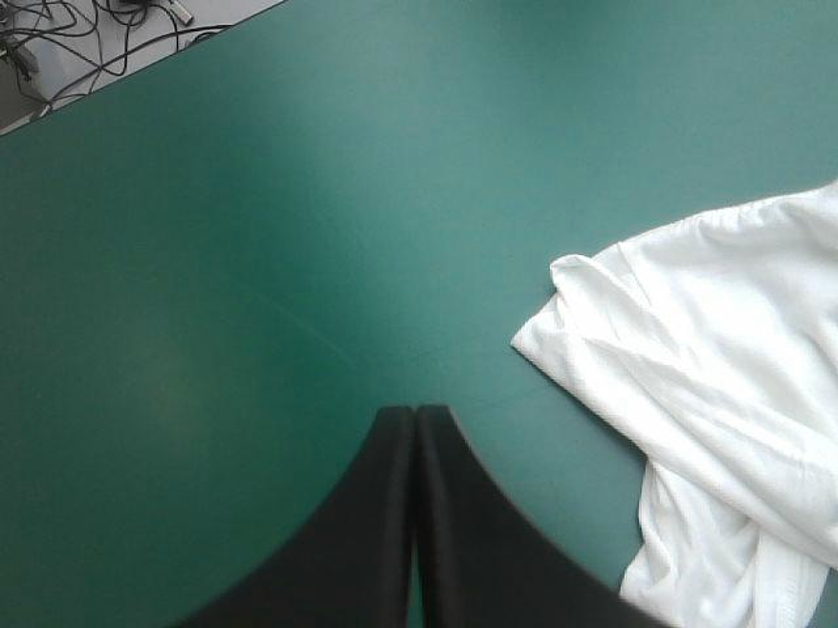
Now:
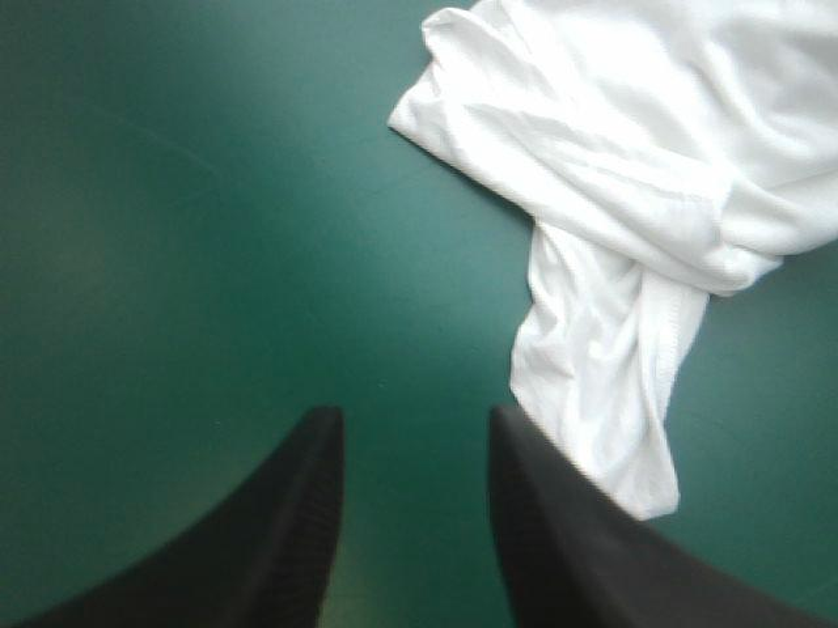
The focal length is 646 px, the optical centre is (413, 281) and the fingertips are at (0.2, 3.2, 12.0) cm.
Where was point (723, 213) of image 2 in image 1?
out of view
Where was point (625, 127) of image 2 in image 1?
[742, 386]
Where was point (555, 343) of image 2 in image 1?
[666, 593]
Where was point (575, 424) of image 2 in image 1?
out of view
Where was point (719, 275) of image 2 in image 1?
out of view
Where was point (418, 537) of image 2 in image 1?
out of view
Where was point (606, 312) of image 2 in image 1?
[720, 568]
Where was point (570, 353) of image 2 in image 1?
[681, 607]
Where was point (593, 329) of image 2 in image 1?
[706, 584]
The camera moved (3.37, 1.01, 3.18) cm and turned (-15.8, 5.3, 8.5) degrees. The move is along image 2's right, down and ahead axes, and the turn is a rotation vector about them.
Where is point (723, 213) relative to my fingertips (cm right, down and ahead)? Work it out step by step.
Same point in image 1: out of view, so can't triangulate
Depth by eye ≈ 31.3 cm
Right of the camera ≈ 14.8 cm
Down from the camera ≈ -3.3 cm
From the fingertips = (right, down, depth) - fingertips = (14.8, -3.3, 31.3) - (0.2, 3.2, 12.0) = (14.6, -6.5, 19.3) cm
Between the fingers? no
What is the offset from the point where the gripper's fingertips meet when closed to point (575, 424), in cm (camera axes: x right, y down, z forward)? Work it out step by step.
Same point in image 1: out of view, so can't triangulate
Depth by eye ≈ 30.7 cm
Right of the camera = (x - centre x) × depth / focal length = (575 - 413) × 30.7 / 646 = 7.7 cm
Down from the camera = (y - centre y) × depth / focal length = (424 - 281) × 30.7 / 646 = 6.8 cm
From the fingertips = (right, down, depth) - fingertips = (7.7, 6.8, 30.7) - (0.2, 3.2, 12.0) = (7.5, 3.6, 18.7) cm
Between the fingers? no
